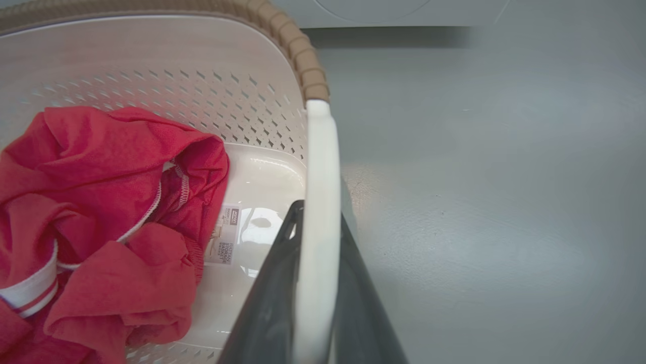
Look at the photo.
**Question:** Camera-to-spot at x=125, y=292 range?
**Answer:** 5.6in.

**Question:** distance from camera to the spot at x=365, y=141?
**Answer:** 9.5in.

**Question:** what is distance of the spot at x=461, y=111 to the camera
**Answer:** 9.5in.

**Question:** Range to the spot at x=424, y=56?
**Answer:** 10.2in.

